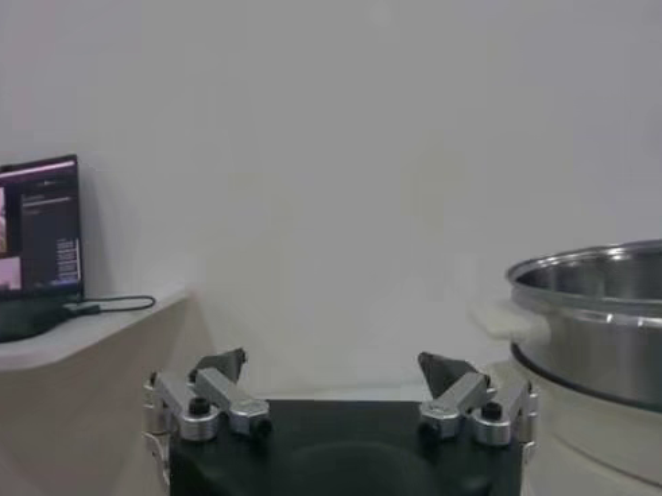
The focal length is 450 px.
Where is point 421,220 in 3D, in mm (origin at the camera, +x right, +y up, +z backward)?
(147, 45, -730)

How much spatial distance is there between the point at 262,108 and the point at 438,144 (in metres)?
0.303

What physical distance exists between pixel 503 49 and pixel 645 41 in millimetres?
197

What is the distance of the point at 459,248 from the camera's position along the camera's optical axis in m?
0.724

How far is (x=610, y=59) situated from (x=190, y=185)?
0.699m

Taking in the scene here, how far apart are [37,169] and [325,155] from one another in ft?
1.751

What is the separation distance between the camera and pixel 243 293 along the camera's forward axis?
2.566 feet

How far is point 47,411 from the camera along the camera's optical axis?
2.819ft

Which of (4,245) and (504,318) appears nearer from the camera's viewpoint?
(504,318)

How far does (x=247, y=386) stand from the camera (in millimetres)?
791

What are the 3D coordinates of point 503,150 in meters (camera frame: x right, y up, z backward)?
(0.271, 0.153, -0.706)

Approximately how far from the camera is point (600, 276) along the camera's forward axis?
0.511m

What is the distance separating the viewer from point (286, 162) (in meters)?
0.758

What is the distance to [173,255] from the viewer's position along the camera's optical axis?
797 millimetres

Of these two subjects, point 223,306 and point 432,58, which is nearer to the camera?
point 432,58

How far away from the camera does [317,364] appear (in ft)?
2.525

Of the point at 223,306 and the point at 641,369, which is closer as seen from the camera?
the point at 641,369
